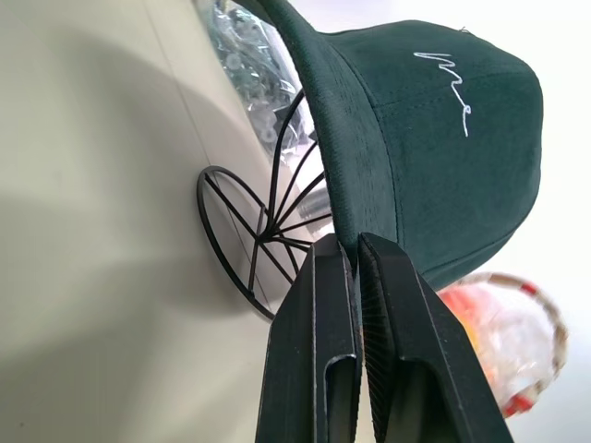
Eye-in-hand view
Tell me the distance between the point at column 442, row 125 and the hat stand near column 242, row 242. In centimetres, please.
17.5 centimetres.

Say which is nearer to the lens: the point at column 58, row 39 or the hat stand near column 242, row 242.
The point at column 58, row 39.

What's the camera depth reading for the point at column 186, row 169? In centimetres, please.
24.9 centimetres.

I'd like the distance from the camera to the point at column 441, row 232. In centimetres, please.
15.6 centimetres.

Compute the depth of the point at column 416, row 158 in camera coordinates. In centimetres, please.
14.2 centimetres.

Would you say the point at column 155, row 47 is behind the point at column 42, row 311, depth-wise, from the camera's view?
Yes.

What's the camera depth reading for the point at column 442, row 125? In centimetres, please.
14.8 centimetres.

